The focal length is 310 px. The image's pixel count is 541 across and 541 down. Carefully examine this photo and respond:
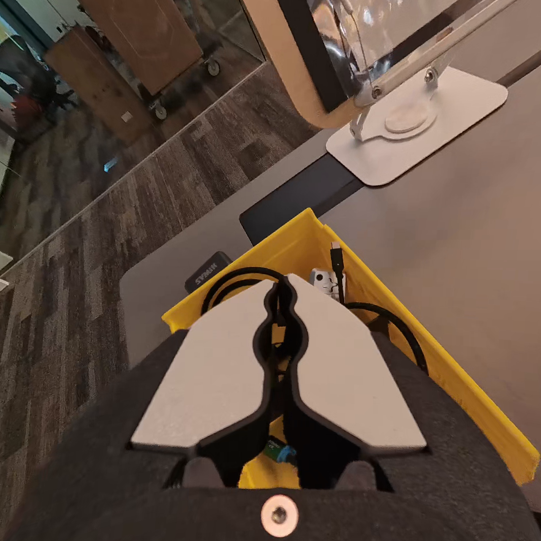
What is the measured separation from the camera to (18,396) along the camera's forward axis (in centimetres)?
182.5

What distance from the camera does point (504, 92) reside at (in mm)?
436

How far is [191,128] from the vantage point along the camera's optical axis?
8.520ft

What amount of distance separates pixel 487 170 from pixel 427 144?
0.310 feet

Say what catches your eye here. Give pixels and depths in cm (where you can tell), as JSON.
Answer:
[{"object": "small plug", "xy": [336, 258], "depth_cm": 29.8}, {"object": "yellow bin", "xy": [472, 390], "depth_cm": 19.2}, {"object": "small black box", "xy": [209, 272]}, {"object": "white stand", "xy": [420, 126], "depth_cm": 46.8}]

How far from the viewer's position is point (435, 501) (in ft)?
0.163

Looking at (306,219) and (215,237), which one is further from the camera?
(215,237)

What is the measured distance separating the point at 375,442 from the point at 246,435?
0.093ft

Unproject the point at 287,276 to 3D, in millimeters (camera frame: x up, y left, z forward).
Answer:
(-3, -7, 125)

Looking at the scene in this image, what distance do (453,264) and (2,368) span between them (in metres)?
2.709

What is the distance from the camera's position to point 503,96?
0.434 metres

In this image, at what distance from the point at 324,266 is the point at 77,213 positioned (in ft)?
9.815

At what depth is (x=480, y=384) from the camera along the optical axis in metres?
0.272

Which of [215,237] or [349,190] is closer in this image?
[349,190]

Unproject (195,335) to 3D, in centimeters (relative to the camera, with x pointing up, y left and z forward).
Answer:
(-2.0, 2.2, 9.2)

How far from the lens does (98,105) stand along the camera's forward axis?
275.4 centimetres

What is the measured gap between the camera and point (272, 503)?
1.87 inches

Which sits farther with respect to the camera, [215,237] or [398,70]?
[215,237]
